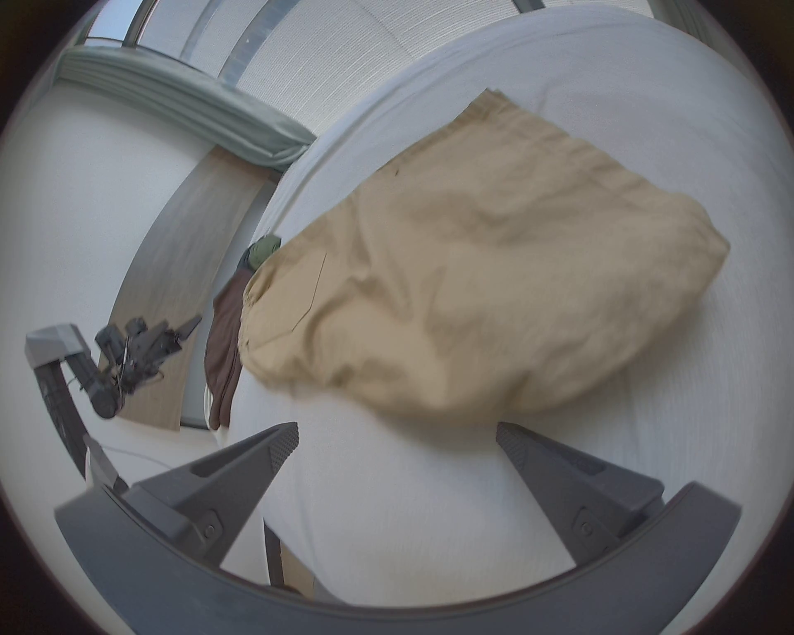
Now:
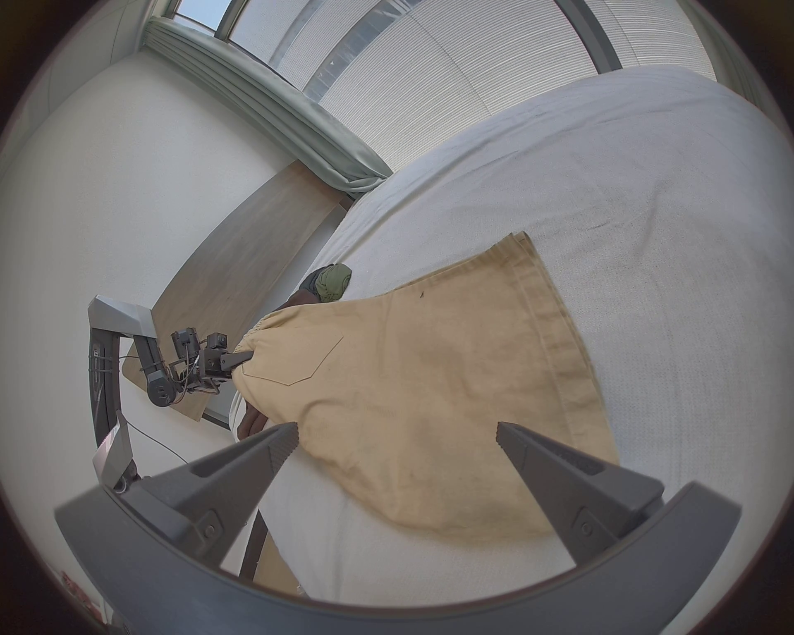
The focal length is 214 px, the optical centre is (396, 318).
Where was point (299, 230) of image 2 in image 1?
[231, 215]
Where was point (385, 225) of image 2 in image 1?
[307, 186]
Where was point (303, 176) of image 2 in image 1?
[226, 159]
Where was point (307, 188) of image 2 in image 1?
[231, 171]
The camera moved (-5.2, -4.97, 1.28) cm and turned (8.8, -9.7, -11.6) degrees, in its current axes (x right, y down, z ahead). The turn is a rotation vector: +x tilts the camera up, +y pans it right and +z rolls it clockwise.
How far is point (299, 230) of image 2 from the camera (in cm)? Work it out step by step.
Same point in image 1: (231, 215)
Lens distortion: too large to triangulate
Depth ~ 104.4 cm
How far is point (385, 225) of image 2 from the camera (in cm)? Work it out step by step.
Same point in image 1: (307, 186)
Lens distortion: too large to triangulate
Depth ~ 56.6 cm
